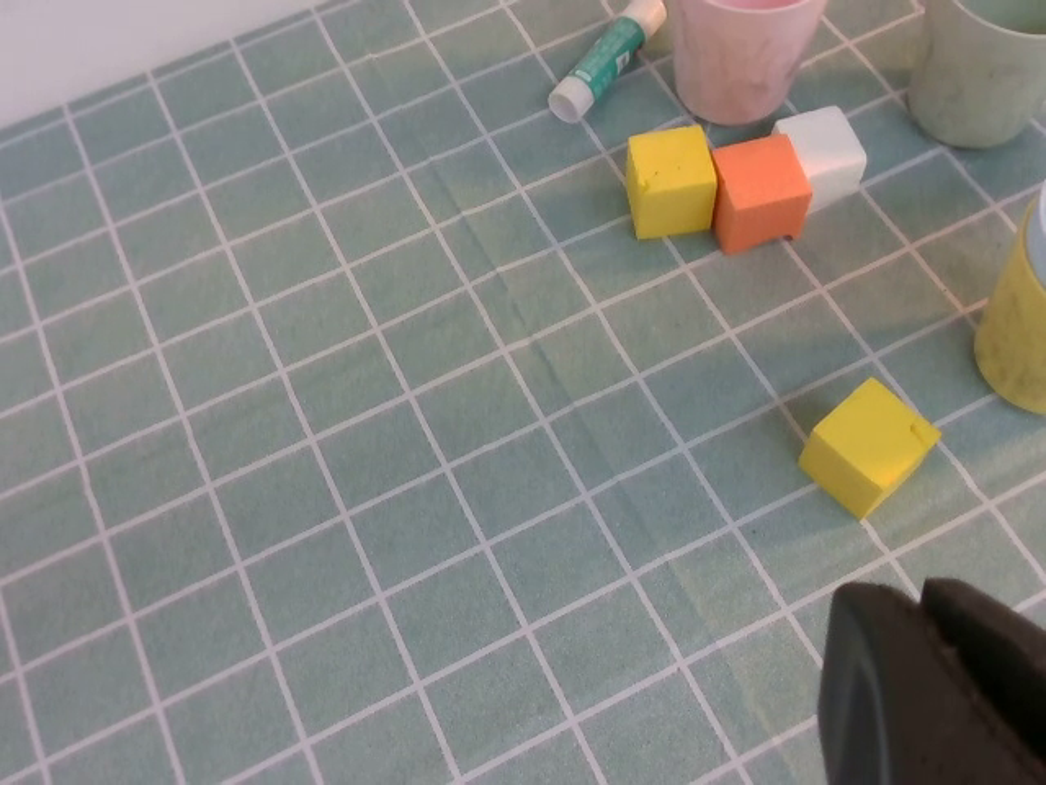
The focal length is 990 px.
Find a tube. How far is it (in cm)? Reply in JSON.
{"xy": [600, 66], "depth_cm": 49.8}
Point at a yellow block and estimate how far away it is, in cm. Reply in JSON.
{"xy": [867, 448], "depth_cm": 38.0}
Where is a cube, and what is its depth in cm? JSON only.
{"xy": [829, 151], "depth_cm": 45.2}
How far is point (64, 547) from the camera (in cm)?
41.9
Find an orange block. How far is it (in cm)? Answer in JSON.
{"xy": [764, 200], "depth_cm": 43.3}
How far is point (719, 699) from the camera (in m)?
0.377
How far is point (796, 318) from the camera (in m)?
0.447
